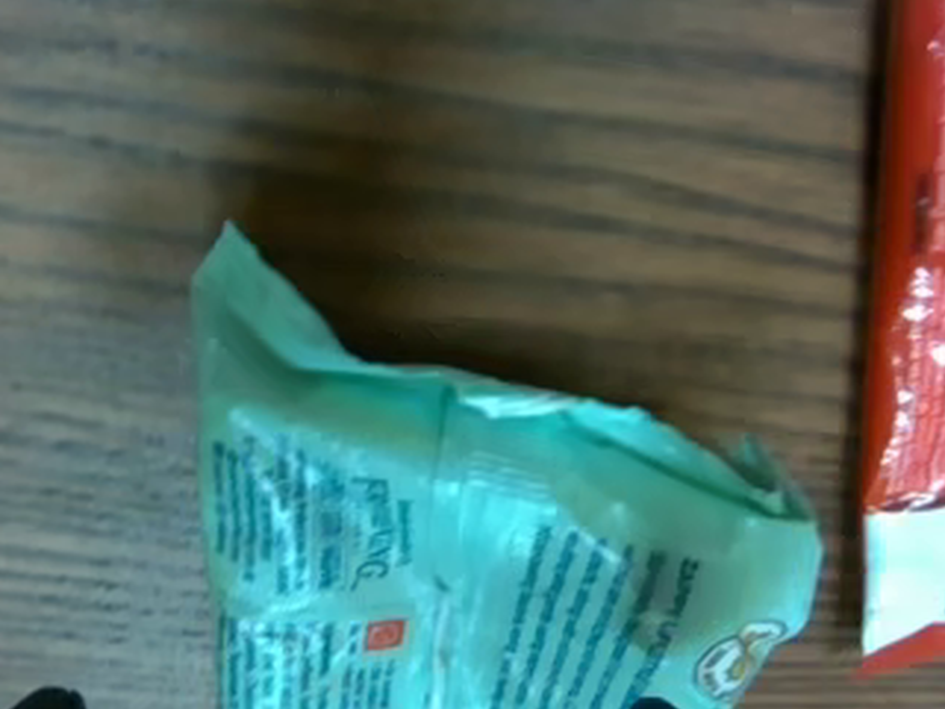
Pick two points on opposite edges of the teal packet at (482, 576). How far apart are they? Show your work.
Real span ≈ 7.0 cm
Edges: (210, 576), (813, 576)
Span in the image = 813 - 210 = 603 px
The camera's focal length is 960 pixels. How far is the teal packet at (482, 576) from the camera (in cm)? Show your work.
Distance from the camera = focal length × real span / span in the image = 960 × 7.0 / 603 = 11.1 cm
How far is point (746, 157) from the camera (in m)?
0.122
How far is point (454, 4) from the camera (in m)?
0.112
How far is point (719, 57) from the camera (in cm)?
11.6
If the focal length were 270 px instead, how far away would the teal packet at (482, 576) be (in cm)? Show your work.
Distance from the camera = focal length × real span / span in the image = 270 × 7.0 / 603 = 3.1 cm
